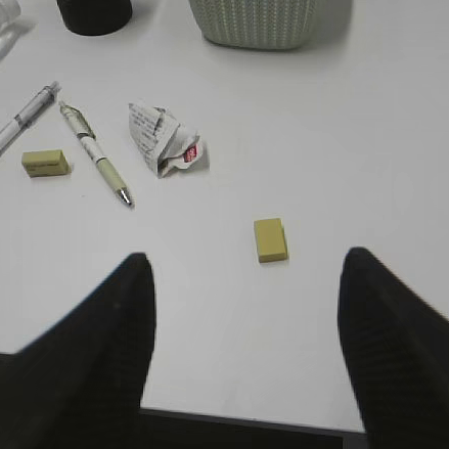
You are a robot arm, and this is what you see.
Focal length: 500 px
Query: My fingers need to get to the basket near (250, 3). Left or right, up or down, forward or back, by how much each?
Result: 0.9 cm to the right; 3.1 cm up; 40.8 cm forward
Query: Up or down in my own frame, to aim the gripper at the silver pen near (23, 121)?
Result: down
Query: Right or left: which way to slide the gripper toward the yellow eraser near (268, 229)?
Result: right
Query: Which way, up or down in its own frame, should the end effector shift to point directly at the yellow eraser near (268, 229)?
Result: down
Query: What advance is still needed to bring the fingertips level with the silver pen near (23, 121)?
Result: approx. 35.4 cm
